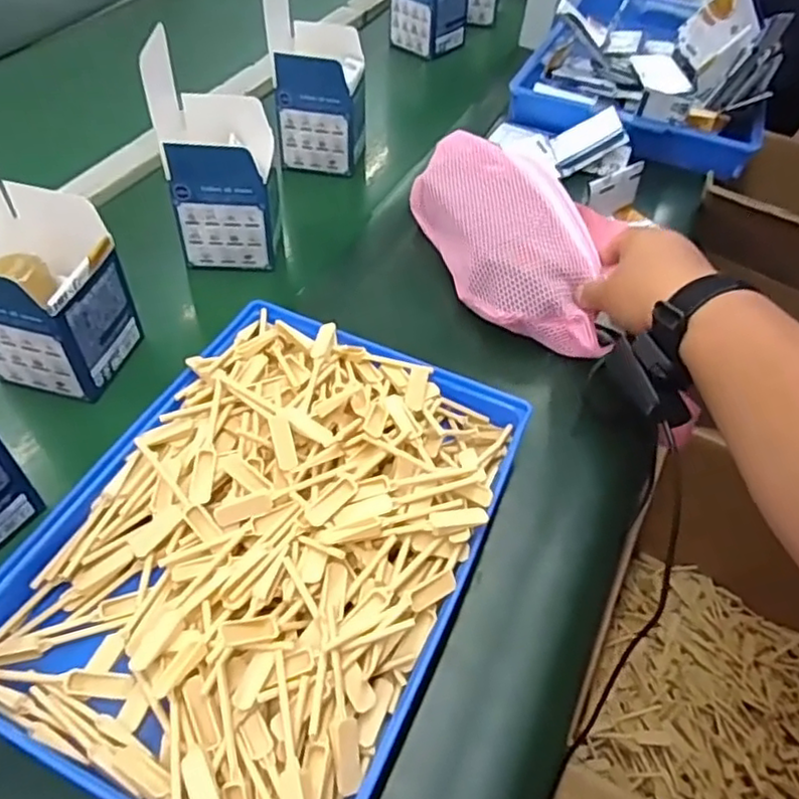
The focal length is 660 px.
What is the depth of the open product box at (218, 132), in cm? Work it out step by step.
Edge pixels: (160, 23), (222, 268)
Real span ≈ 22.5 cm
Apparent span = √((222 - 160)² + (268 - 23)²) = 253 px
Depth = focal length × real span / apparent span = 660 × 22.5 / 253 = 58.7 cm
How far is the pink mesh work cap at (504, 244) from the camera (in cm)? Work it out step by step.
Edge pixels: (409, 204), (594, 320)
Real span ≈ 19.9 cm
Apparent span = √((594 - 409)² + (320 - 204)²) = 218 px
Depth = focal length × real span / apparent span = 660 × 19.9 / 218 = 60.2 cm
